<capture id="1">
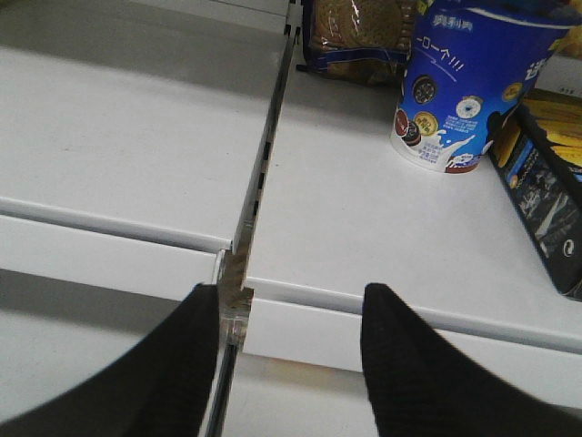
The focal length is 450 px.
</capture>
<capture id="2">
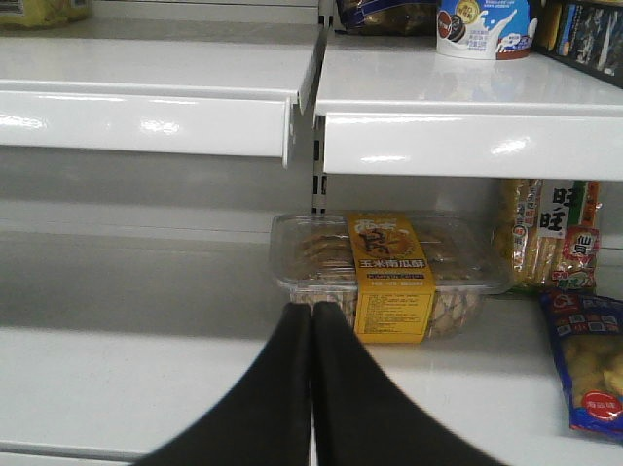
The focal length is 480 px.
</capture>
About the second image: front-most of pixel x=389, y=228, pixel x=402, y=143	Pixel x=402, y=143.
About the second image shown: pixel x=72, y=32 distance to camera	44.3 cm.
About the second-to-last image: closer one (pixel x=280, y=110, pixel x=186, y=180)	Pixel x=186, y=180.
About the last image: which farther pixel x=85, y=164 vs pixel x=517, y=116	Pixel x=85, y=164.
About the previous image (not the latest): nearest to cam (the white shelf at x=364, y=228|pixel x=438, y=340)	Pixel x=438, y=340.
